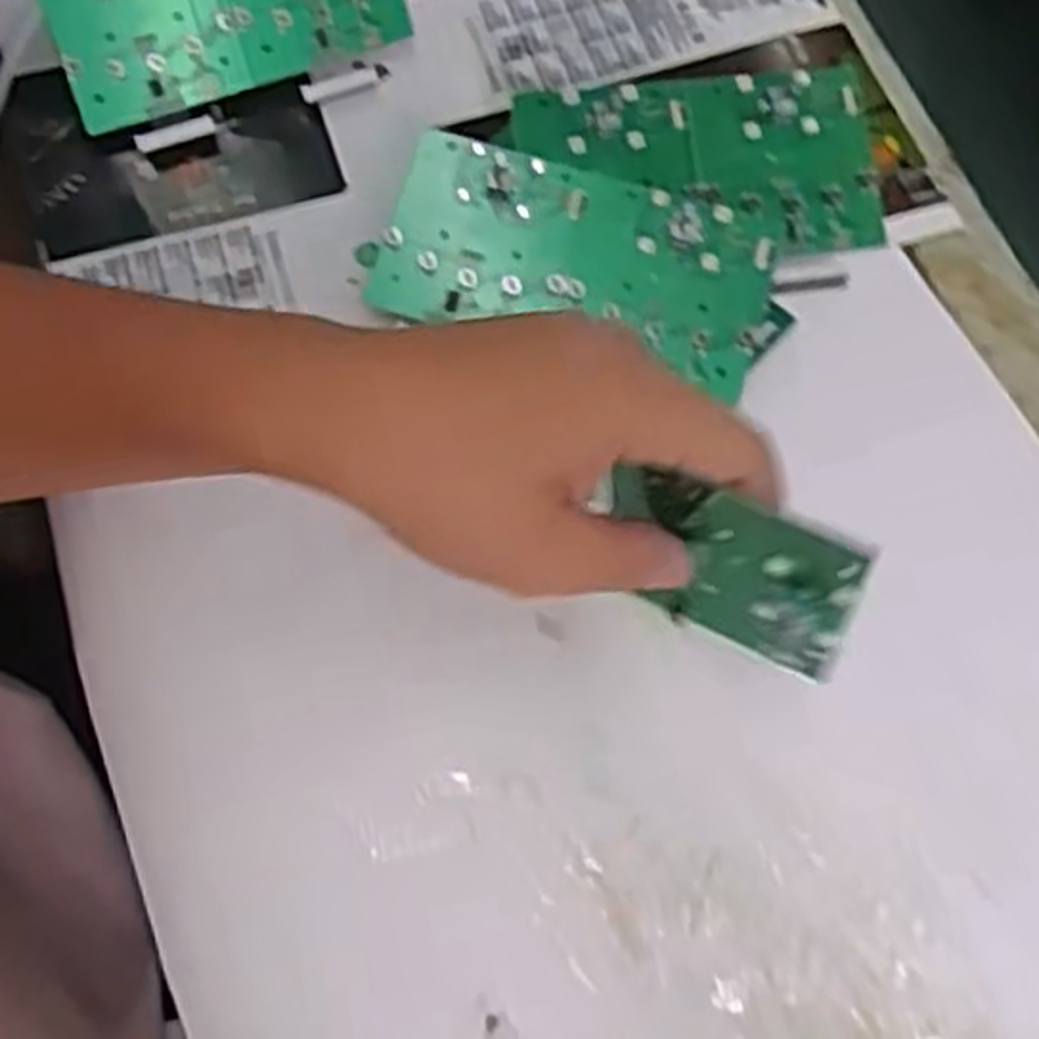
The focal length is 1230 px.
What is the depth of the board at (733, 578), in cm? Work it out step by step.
Edges: (607, 499), (859, 602)
Physical size: about 8.6 cm
Apparent size = sqrt((859 - 607)^2 + (602 - 499)^2) = 272 px
Depth = focal length * physical size / apparent size = 1230 * 8.6 / 272 = 38.9 cm
